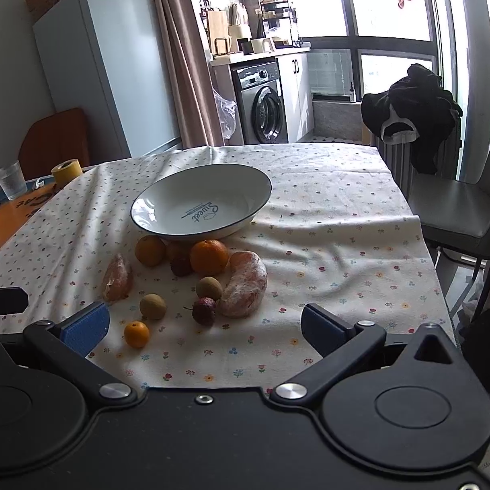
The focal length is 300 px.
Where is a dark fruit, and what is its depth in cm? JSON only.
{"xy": [205, 305], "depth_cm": 27.4}
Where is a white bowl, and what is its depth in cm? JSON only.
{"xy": [207, 202], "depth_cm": 46.7}
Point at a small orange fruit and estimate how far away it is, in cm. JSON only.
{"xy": [136, 333], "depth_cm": 26.6}
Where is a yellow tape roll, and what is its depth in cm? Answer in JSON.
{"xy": [66, 171], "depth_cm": 70.2}
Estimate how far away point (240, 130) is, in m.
1.782
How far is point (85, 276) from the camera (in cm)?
38.0
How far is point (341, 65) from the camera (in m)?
2.313
